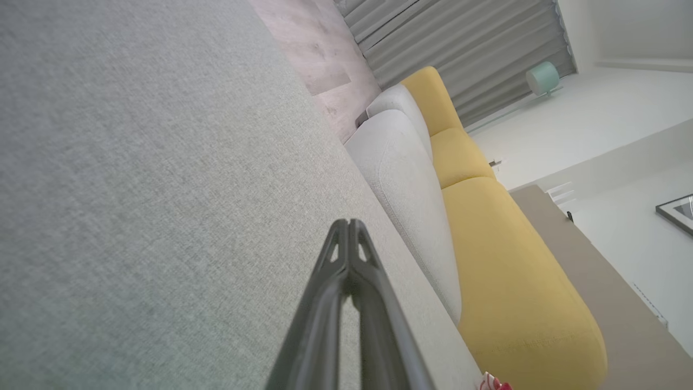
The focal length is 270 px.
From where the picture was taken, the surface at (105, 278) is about 10 centimetres away.
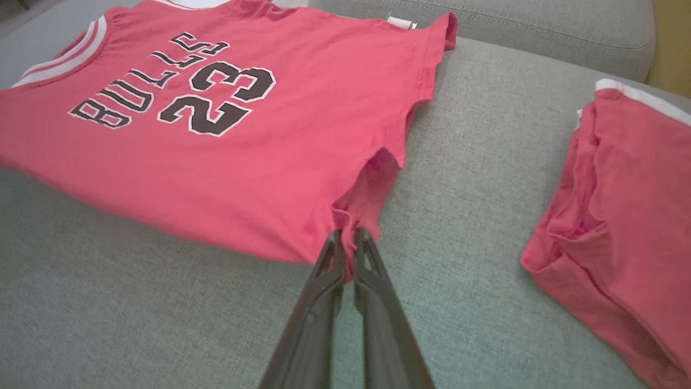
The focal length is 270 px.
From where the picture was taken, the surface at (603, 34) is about 34 centimetres away.
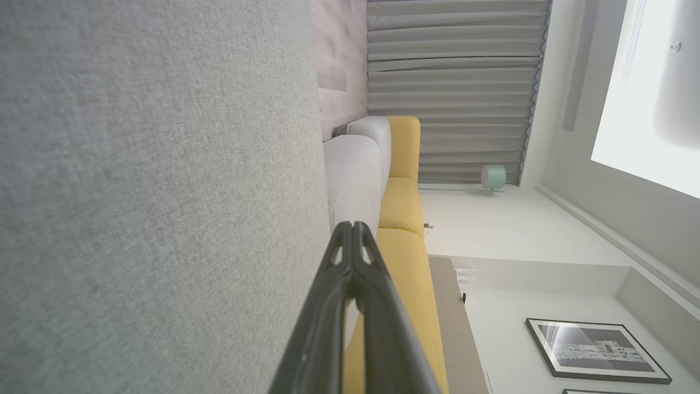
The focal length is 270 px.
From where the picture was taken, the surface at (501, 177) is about 305 centimetres away.
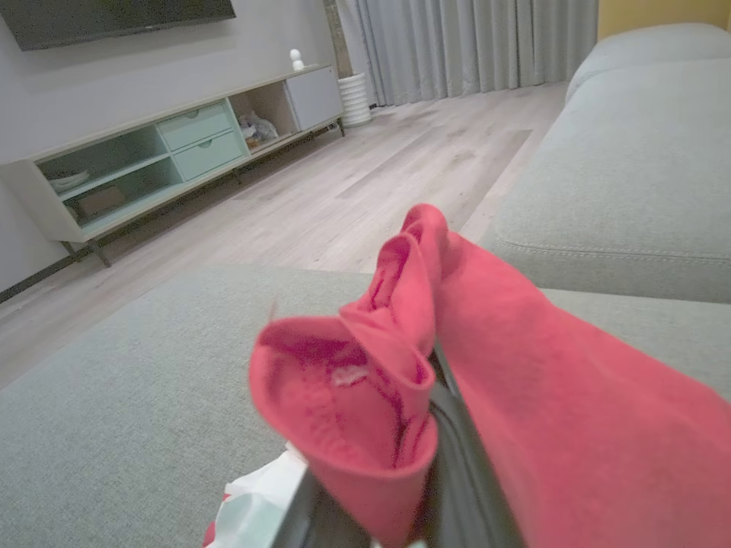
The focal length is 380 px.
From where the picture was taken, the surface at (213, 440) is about 24 centimetres away.
